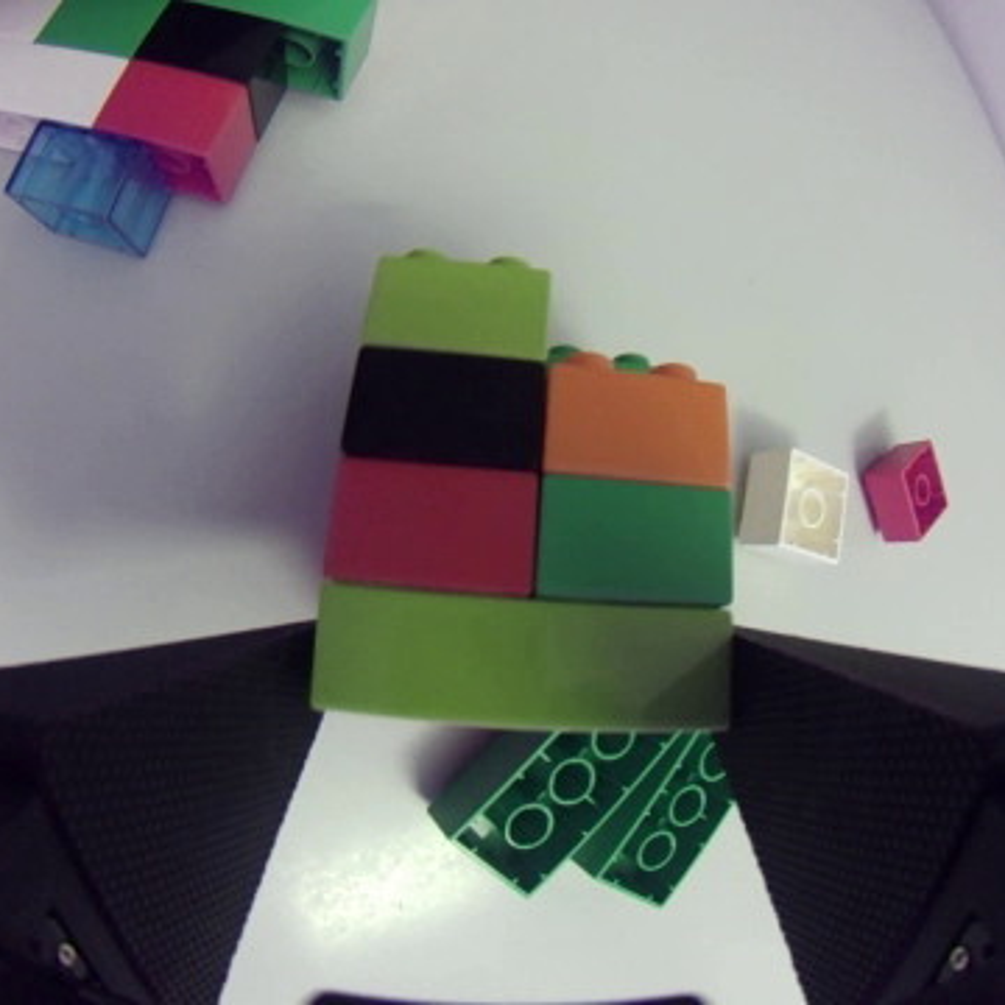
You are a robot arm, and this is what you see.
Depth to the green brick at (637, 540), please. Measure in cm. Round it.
10
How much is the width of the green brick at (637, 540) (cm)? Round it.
2
